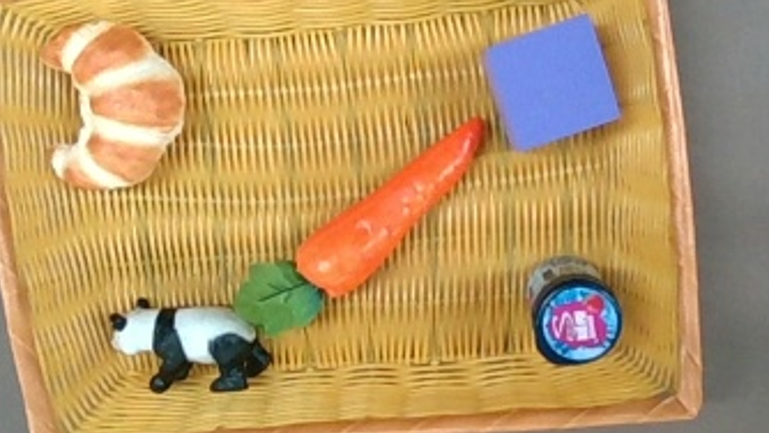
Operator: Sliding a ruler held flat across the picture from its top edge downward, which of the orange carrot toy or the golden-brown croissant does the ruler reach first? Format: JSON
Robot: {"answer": "the golden-brown croissant"}
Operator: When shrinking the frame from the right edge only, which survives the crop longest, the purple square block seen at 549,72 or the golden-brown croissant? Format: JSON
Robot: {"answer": "the golden-brown croissant"}
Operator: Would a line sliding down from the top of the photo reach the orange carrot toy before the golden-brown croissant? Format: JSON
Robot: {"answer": "no"}
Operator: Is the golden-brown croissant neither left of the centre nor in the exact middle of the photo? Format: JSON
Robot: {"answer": "no"}
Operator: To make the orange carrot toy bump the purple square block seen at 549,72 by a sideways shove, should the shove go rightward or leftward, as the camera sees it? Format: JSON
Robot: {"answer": "rightward"}
